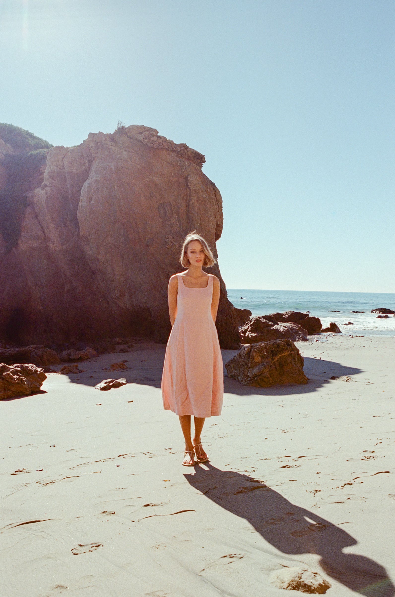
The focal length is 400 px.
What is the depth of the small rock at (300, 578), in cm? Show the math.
Edge pixels: (270, 575), (330, 584)
True size ≈ 24.5 cm
Size in pixels = sqrt((330 - 270)^2 + (584 - 575)^2) = 61 px
Distance = focal length * true size / size in pixels = 400 * 24.5 / 61 = 160.7 cm
